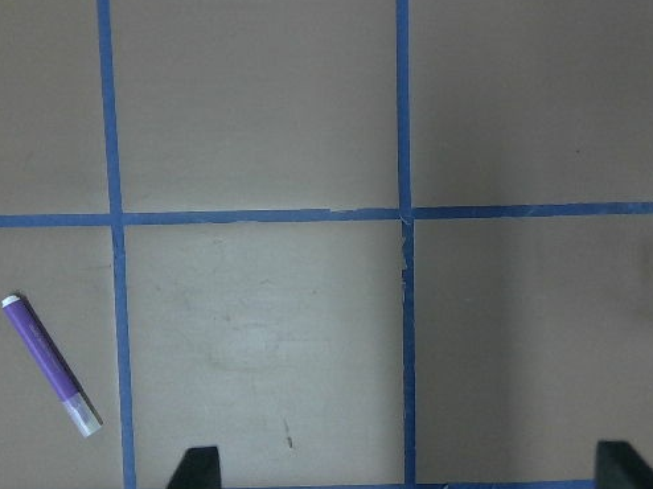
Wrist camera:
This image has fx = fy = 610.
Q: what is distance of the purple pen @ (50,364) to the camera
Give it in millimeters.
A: About 525 mm from the camera.
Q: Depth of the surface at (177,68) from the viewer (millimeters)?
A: That's 502 mm.
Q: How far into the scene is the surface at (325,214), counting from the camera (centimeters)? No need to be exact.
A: 51 cm.
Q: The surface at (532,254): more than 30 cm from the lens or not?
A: yes
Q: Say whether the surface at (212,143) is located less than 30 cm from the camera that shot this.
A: no
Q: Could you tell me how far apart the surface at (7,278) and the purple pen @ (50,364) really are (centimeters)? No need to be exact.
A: Approximately 8 cm.
